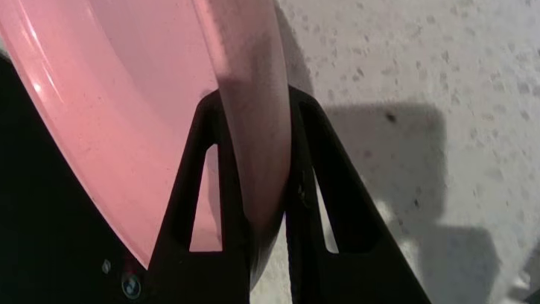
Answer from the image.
> Is the distance from the camera to the spot at column 486, row 179 smaller than the distance from the camera to the spot at column 41, row 291?
A) No B) Yes
B) Yes
> What's the depth to the spot at column 476, row 0?
A) 6.3 centimeters B) 11.0 centimeters C) 32.6 centimeters D) 18.9 centimeters
D) 18.9 centimeters
> Looking at this photo, what's the depth of the spot at column 352, row 59?
A) 11.3 centimeters B) 20.8 centimeters C) 38.3 centimeters D) 70.5 centimeters
B) 20.8 centimeters
> depth from camera for the spot at column 490, row 229
A) 19.4 centimeters B) 10.4 centimeters
A) 19.4 centimeters
> I'm trying to tell which is farther from the camera, the spot at column 293, row 10 or the spot at column 12, row 284.
A) the spot at column 12, row 284 B) the spot at column 293, row 10
A) the spot at column 12, row 284
> What distance is there between the spot at column 12, row 284 and the spot at column 490, row 229?
A) 27.2 centimeters B) 18.3 centimeters C) 8.3 centimeters D) 12.3 centimeters
A) 27.2 centimeters
> If you measured straight from the spot at column 352, row 59 to the spot at column 476, row 0 with a ruler, what would you get?
A) 5.0 centimeters B) 2.6 centimeters
A) 5.0 centimeters
